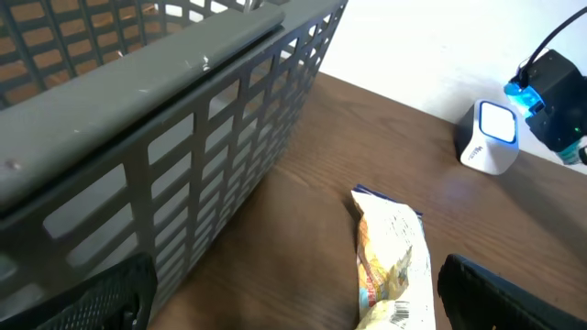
What's the white barcode scanner's width? A rough figure will do.

5 inches.

